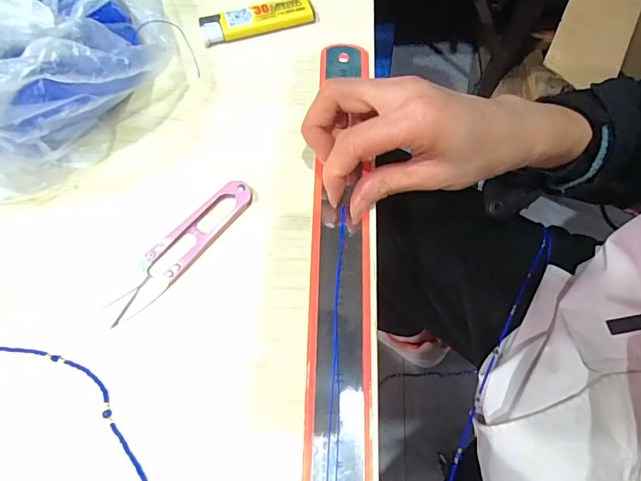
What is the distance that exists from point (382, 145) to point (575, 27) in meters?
0.465

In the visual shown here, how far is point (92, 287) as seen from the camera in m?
0.251

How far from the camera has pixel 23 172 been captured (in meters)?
0.255

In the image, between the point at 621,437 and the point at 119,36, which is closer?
the point at 119,36

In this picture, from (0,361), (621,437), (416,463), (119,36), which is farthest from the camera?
(416,463)

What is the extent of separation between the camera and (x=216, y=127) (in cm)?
27.9

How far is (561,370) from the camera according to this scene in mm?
311

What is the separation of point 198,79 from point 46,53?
10.9cm

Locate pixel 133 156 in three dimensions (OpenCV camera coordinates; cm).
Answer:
(-11.7, -5.4, 27.3)

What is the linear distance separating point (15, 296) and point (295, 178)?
0.557 ft

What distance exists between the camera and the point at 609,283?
298 millimetres

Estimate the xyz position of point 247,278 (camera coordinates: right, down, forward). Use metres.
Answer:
(-0.042, 0.021, 0.252)

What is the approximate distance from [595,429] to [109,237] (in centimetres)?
35.6

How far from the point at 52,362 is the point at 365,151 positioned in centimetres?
19.5

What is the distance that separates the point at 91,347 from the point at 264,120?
16.6cm

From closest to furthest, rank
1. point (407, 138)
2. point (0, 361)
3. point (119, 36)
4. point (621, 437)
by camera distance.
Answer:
point (407, 138)
point (0, 361)
point (119, 36)
point (621, 437)

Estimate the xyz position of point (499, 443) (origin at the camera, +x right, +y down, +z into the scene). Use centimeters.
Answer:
(13.0, 14.5, 31.4)

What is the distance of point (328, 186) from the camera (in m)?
0.234

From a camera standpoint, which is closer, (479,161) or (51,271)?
(479,161)

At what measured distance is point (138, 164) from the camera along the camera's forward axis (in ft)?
0.886

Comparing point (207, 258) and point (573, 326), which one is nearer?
point (207, 258)

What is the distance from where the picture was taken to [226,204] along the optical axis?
0.265 meters

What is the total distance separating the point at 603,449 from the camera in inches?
12.32
